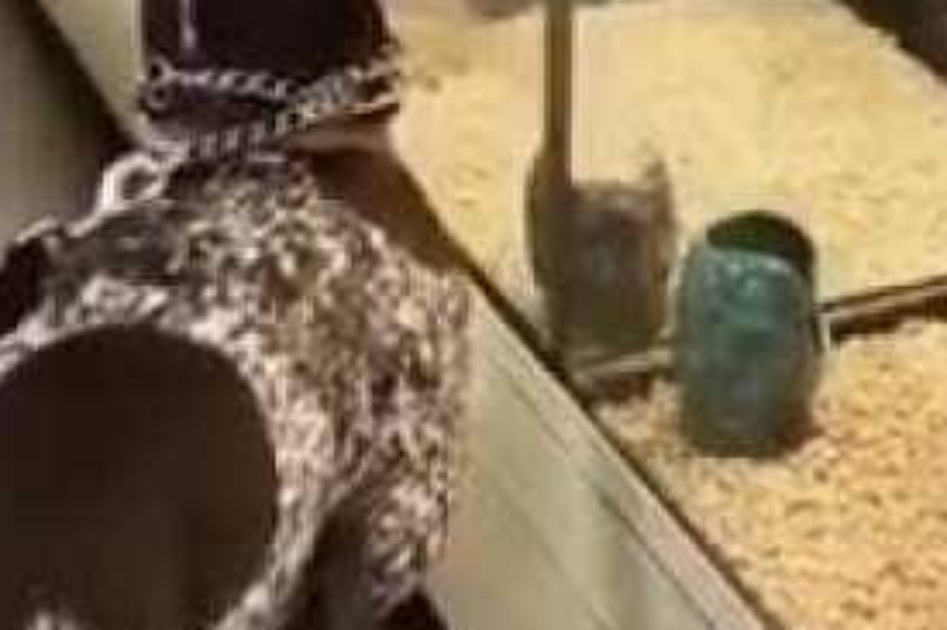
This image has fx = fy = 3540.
width of the teal plastic container at pixel (748, 339) in scene: 0.3 ft.
the teal plastic container at pixel (748, 339) camera distance: 6.7 ft.
max dimension of the teal plastic container at pixel (748, 339): 0.5 ft.
